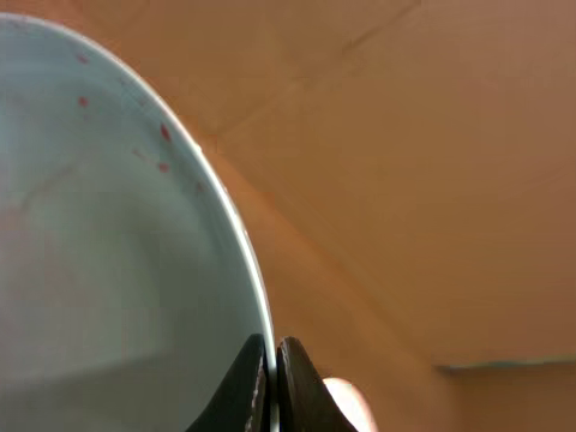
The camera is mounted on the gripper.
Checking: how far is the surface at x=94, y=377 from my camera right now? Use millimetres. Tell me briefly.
The depth of the surface at x=94, y=377 is 115 millimetres.

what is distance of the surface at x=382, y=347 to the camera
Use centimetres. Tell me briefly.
The camera sees the surface at x=382, y=347 at a depth of 61.1 centimetres.

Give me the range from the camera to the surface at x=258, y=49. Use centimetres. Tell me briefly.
The surface at x=258, y=49 is at a depth of 38.3 centimetres.

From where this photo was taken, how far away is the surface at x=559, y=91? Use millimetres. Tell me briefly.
The surface at x=559, y=91 appears at a camera distance of 375 millimetres.

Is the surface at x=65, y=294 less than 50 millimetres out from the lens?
no

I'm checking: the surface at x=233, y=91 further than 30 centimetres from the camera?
yes

